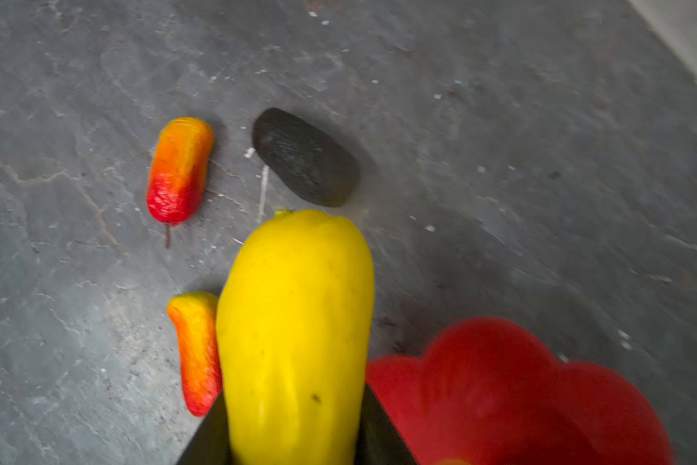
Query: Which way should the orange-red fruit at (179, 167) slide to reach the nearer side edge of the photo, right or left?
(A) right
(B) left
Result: (B) left
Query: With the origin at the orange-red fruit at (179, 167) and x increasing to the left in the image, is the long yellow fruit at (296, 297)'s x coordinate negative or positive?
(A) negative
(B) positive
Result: (A) negative
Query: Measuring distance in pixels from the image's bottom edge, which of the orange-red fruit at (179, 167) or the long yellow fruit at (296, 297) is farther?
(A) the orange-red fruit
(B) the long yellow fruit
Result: (A) the orange-red fruit
